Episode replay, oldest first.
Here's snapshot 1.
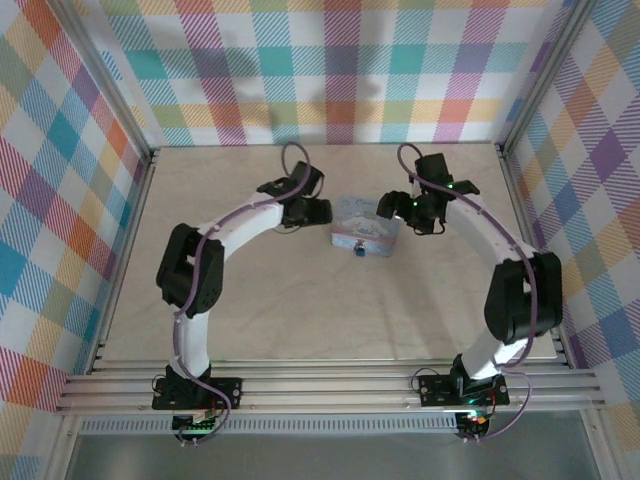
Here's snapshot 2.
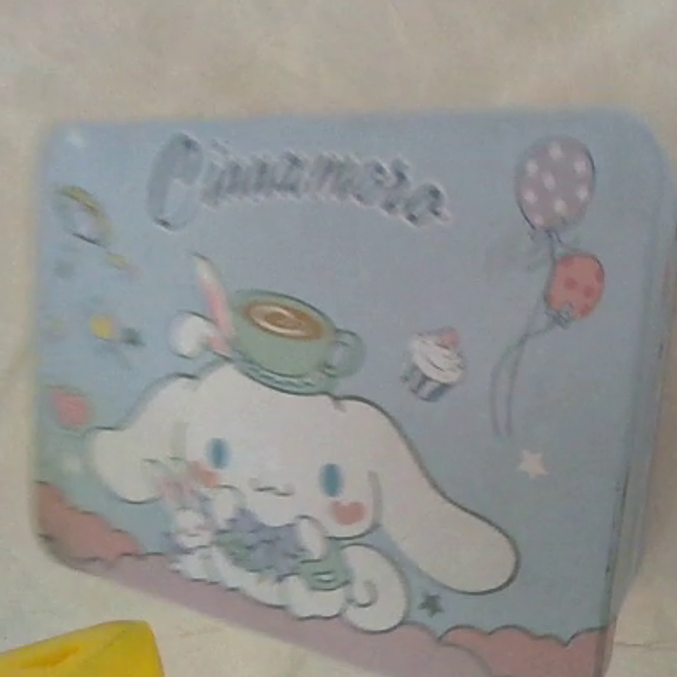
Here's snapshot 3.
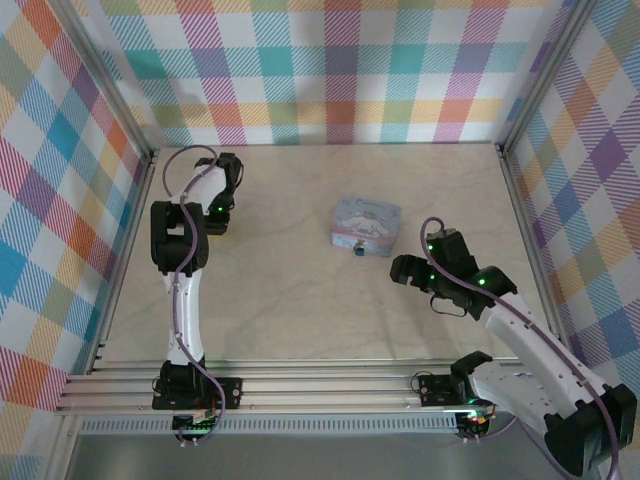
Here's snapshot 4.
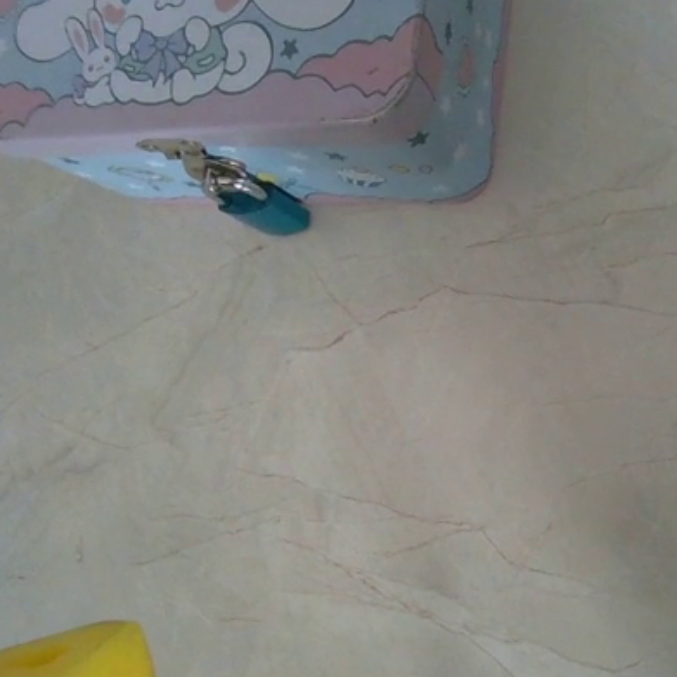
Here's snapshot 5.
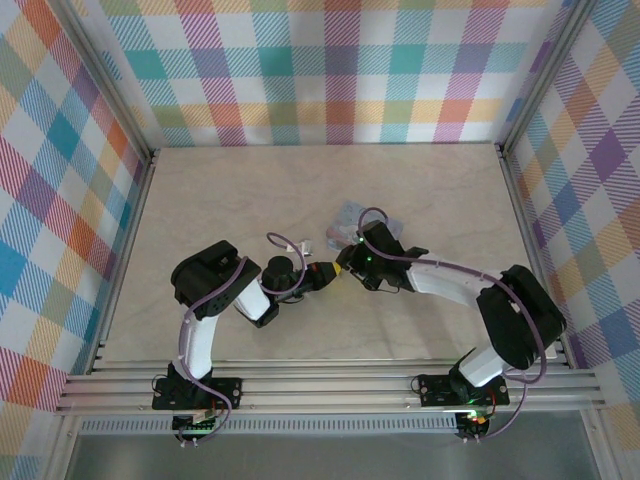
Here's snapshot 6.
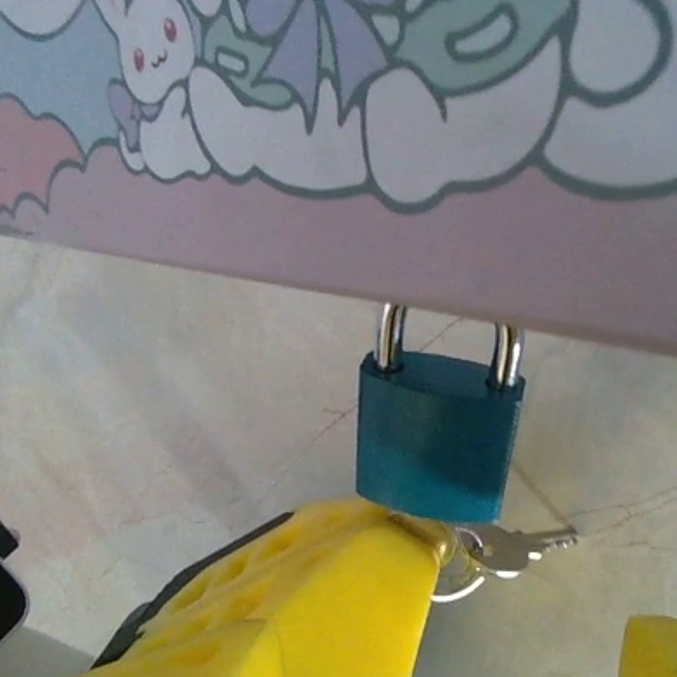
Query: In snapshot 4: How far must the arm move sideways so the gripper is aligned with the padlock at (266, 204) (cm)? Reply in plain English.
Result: Looks like 6.5cm left.
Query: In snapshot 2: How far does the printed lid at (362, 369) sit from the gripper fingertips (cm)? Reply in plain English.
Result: The gap is 7.7cm.
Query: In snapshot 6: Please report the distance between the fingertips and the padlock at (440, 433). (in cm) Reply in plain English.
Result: Approximately 3.1cm.
